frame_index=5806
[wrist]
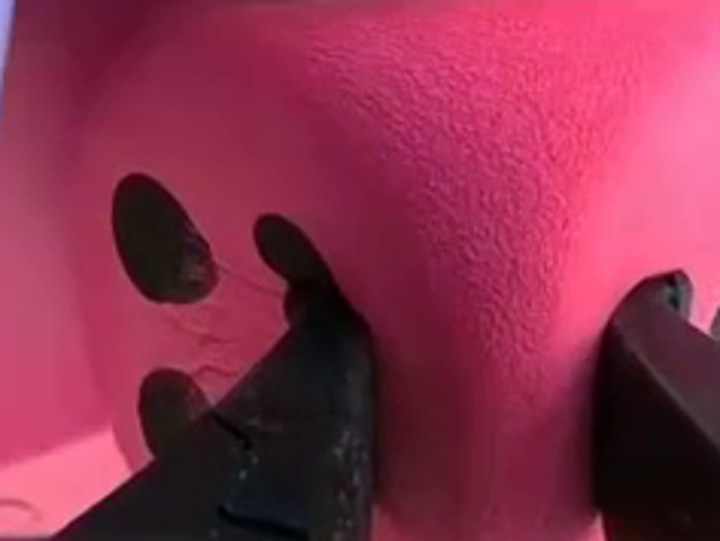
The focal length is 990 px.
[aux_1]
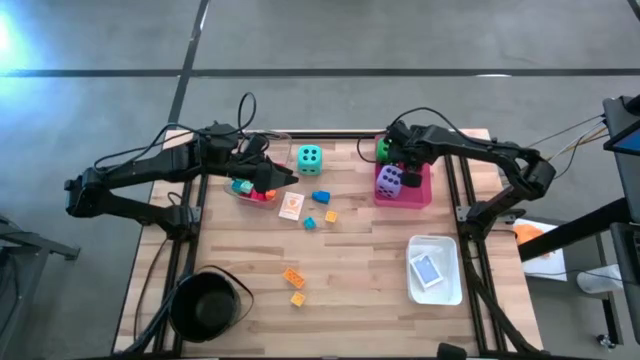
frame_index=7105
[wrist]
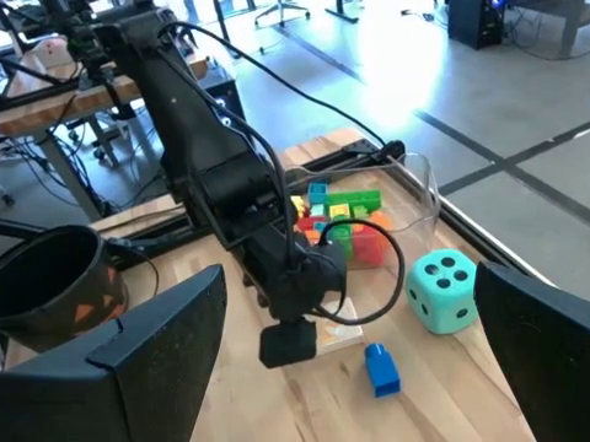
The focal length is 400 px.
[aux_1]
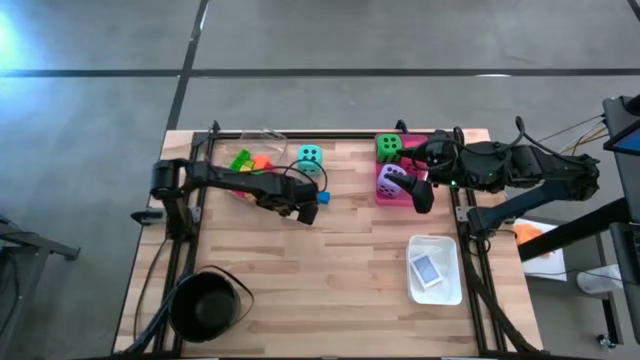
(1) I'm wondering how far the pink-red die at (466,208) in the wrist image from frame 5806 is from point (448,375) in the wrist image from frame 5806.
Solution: 0.015 metres
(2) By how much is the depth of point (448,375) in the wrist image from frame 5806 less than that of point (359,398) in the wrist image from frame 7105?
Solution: 0.395 metres
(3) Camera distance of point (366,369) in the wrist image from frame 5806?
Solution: 0.086 metres
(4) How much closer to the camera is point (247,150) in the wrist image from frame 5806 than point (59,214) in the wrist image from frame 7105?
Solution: 2.466 metres
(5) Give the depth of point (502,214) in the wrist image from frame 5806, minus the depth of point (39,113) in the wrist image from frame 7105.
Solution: -1.410 metres
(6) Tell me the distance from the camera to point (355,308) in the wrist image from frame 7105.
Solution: 0.582 metres
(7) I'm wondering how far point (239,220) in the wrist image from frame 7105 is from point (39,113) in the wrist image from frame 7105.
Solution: 1.460 metres
